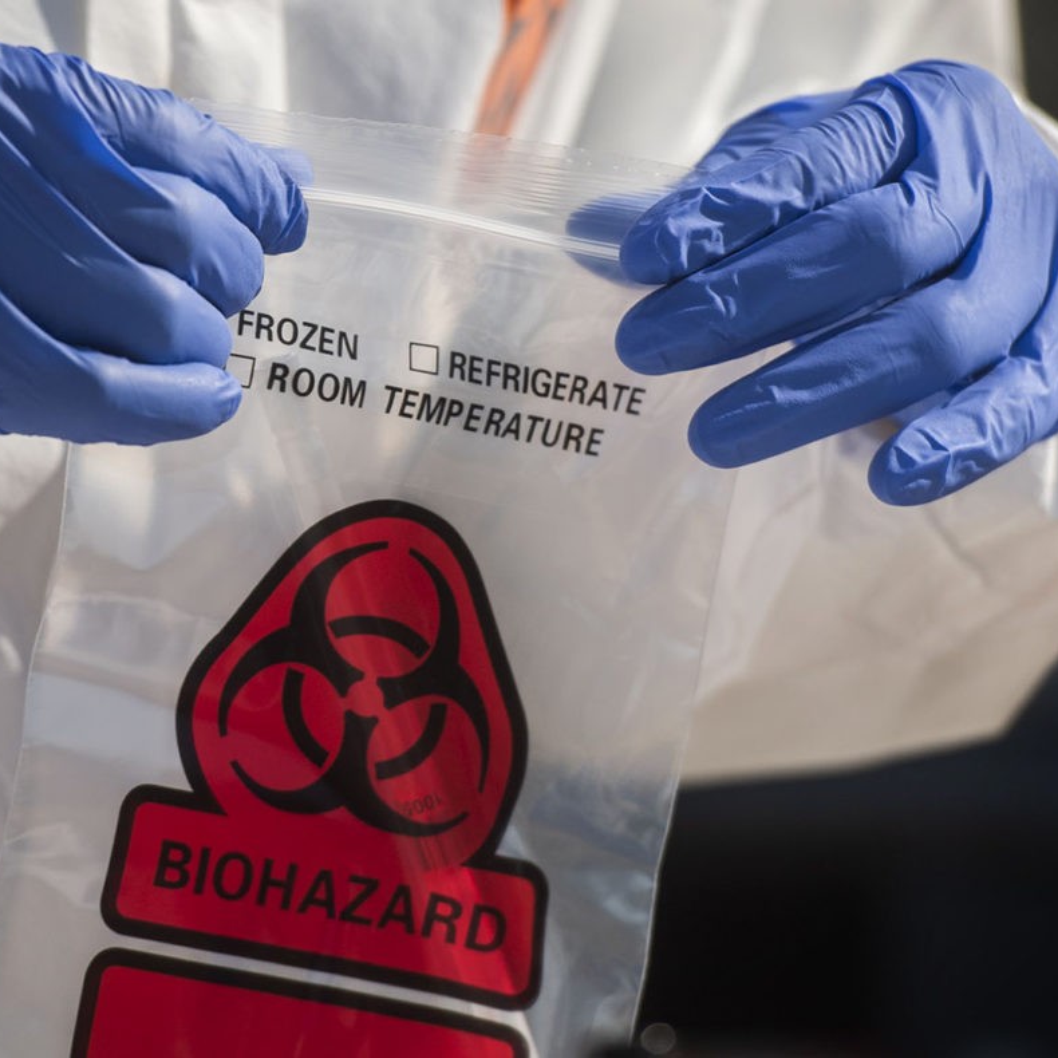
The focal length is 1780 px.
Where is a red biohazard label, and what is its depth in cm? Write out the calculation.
Position in the image: (346, 776)
Opposite edges: (320, 964), (385, 502)
Size in pixels = sqrt((385 - 320)^2 + (964 - 502)^2) = 467 px
Real size: about 11.2 cm
Depth = focal length * real size / size in pixels = 1780 * 11.2 / 467 = 42.7 cm
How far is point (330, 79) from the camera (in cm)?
53.1
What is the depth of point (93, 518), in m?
0.428
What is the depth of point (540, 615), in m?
0.432
